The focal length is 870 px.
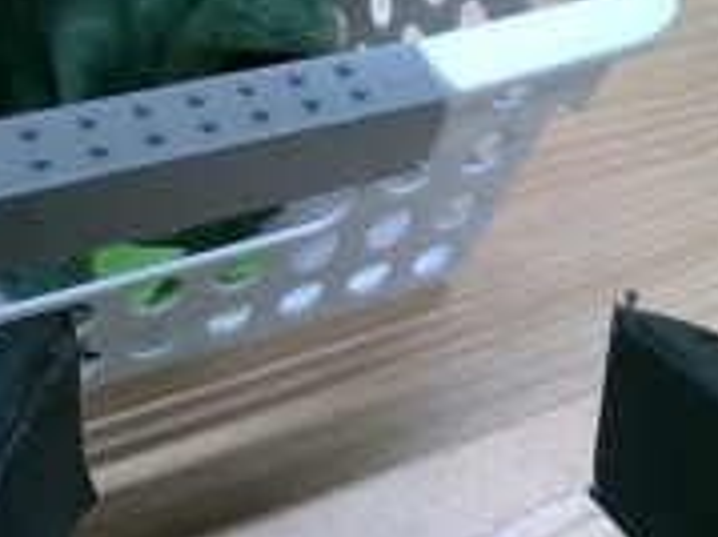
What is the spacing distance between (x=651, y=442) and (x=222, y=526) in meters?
0.078

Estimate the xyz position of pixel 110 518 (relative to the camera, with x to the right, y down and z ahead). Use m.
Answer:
(-0.042, 0.042, 0.140)

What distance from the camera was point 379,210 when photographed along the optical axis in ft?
0.468

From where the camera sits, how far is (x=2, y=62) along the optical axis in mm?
151

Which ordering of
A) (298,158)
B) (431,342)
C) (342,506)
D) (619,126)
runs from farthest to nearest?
(619,126) → (431,342) → (342,506) → (298,158)

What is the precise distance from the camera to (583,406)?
0.174 m

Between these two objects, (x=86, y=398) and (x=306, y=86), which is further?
(x=86, y=398)

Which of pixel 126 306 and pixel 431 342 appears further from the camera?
pixel 431 342

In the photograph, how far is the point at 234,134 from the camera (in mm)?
97

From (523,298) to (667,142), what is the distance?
0.230ft

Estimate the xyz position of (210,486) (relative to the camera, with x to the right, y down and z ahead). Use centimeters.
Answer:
(-2.6, 3.8, 14.8)

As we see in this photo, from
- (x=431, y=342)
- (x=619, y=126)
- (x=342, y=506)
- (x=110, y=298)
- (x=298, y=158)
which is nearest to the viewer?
(x=298, y=158)

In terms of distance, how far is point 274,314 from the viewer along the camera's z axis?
159 mm

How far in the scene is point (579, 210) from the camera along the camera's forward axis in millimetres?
209

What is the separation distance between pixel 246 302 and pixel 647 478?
0.251 feet

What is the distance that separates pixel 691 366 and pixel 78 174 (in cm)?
6.5

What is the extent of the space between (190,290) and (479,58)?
0.057 meters

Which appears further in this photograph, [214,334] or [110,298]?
[214,334]

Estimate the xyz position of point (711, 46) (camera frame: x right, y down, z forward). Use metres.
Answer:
(0.097, -0.062, 0.260)

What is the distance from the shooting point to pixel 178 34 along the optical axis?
13.4 cm

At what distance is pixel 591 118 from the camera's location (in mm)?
230

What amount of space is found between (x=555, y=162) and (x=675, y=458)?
0.447 feet

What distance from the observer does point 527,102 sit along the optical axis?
13.4 cm
